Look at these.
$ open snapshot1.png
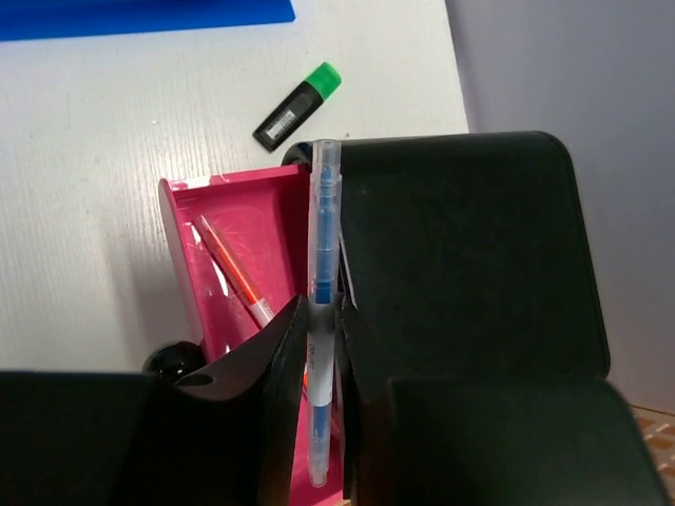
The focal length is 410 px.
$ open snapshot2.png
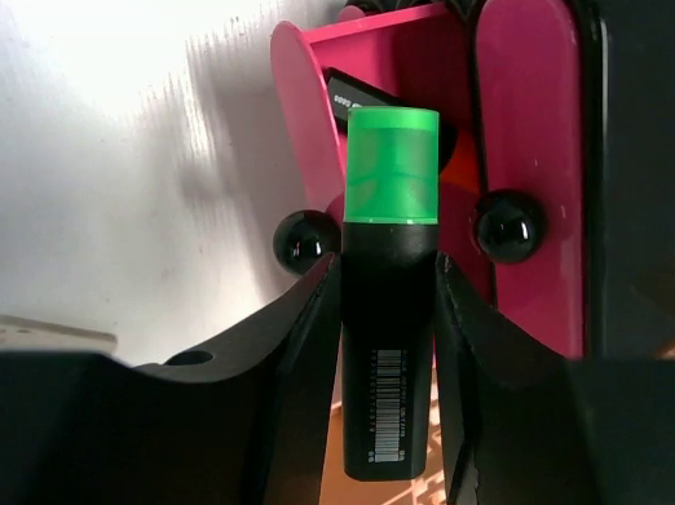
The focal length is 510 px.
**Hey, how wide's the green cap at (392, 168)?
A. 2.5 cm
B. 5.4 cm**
A

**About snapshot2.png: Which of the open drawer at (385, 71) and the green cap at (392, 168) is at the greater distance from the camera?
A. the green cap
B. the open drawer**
B

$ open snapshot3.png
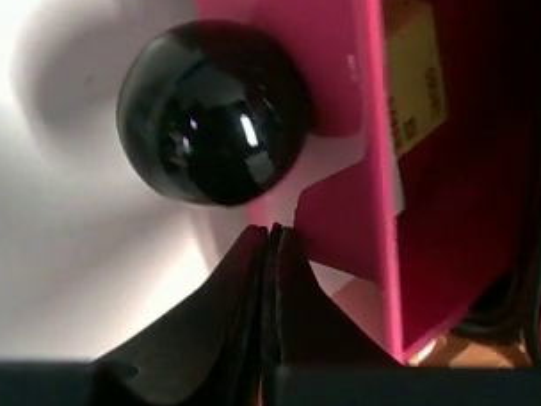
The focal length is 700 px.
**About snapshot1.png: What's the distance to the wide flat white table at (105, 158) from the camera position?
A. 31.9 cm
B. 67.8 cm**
A

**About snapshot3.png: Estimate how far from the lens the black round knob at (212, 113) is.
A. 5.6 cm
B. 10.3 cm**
B

